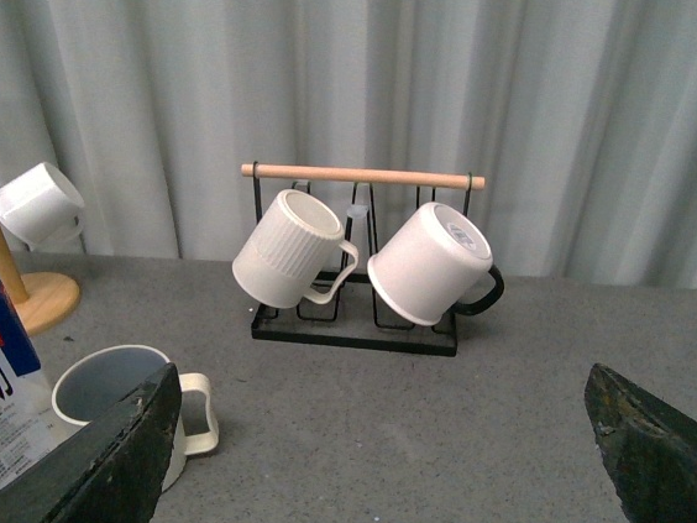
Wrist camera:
closest to cam between the surface at (482, 406) and the surface at (32, 109)?
Answer: surface at (482, 406)
Where along the depth axis is the surface at (289, 481), counting from the camera (metres)? Leave out the unit.
Answer: 0.393
Now determine: the surface at (104, 401) or the surface at (312, 286), which is farther from the camera?
Answer: surface at (312, 286)
What's the camera's distance to the surface at (307, 135) (metres)? Leave out the unit.
Answer: 0.631
The surface at (486, 458) — depth (metres)? Leave out the unit.
Answer: 0.419
